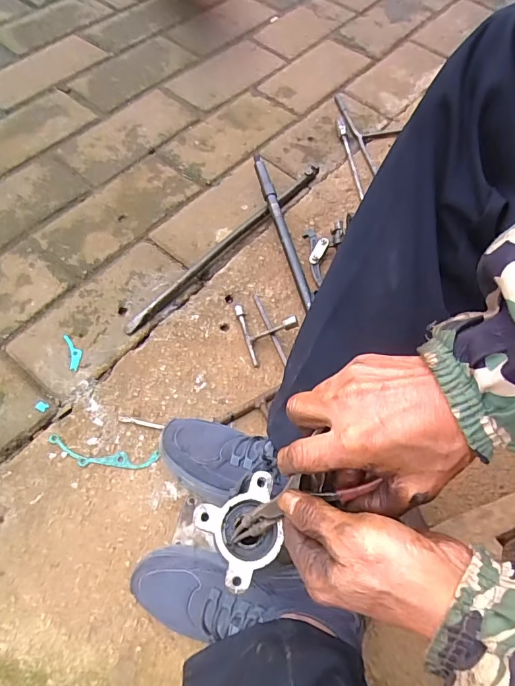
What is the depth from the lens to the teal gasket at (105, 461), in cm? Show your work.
Edge pixels: (48, 440), (159, 459)
Actual span parallel to the image plane ≈ 15.2 cm
Apparent span = √((159 - 48)² + (459 - 440)²) = 113 px
Focal length ≈ 430 px
Depth = focal length · actual span / apparent span = 430 · 15.2 / 113 = 57.8 cm
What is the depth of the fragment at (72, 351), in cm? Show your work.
Edge pixels: (67, 334), (75, 372)
Actual span parallel to the image plane ≈ 5.8 cm
Apparent span = √((75 - 67)² + (372 - 334)²) = 39 px
Depth = focal length · actual span / apparent span = 430 · 5.8 / 39 = 63.9 cm
